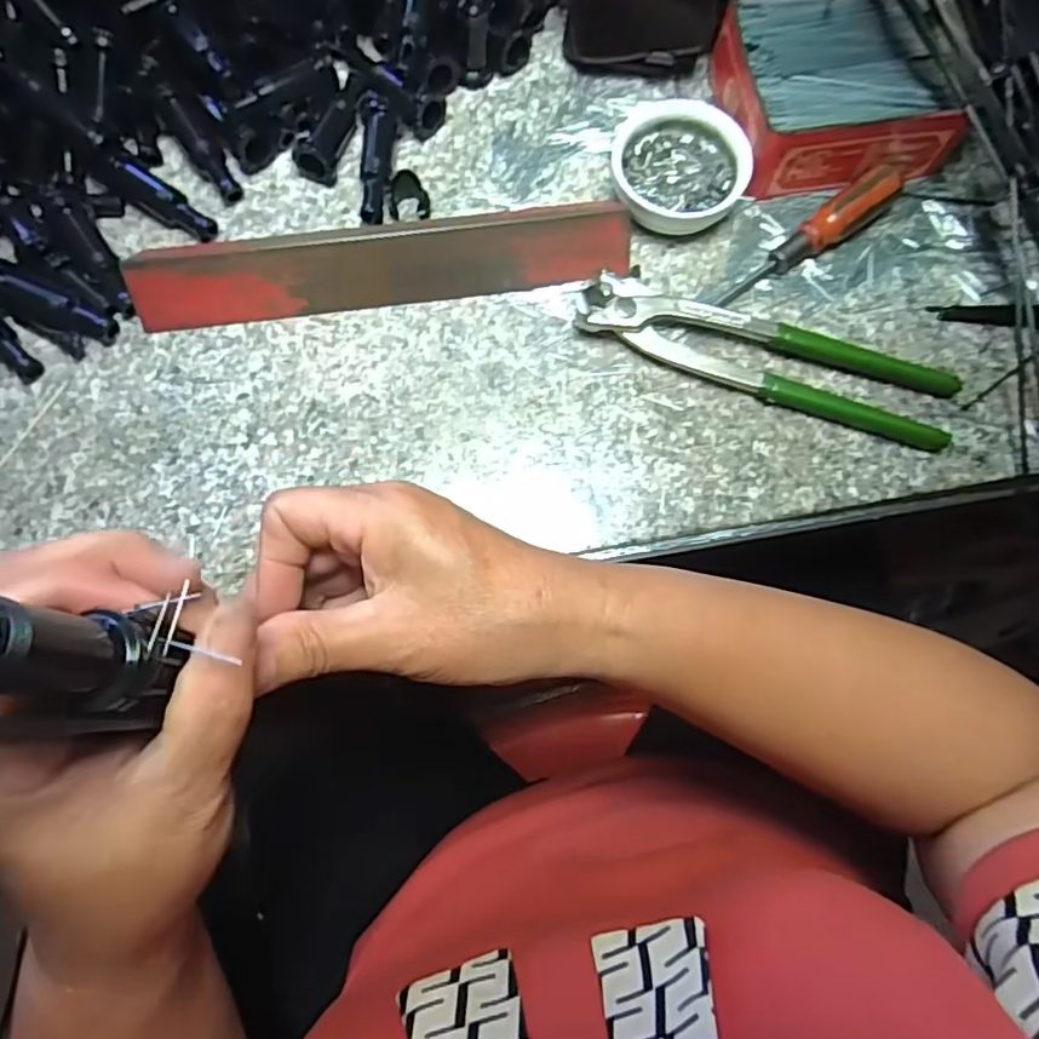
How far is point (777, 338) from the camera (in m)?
0.35
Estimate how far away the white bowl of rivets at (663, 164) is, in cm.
37.9
